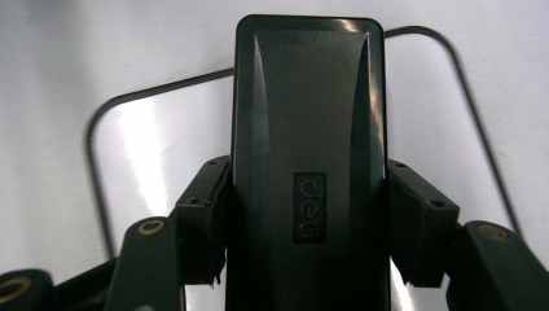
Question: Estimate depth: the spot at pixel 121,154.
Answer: 4.5 inches

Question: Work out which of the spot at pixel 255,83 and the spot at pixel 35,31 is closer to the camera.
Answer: the spot at pixel 255,83

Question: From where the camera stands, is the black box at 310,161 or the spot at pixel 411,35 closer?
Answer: the black box at 310,161

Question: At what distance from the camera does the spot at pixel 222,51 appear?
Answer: 4.9 inches

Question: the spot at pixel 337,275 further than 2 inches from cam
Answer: yes

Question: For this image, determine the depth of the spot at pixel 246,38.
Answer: 3.3 inches

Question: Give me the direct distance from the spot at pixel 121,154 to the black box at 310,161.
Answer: 3.2 inches

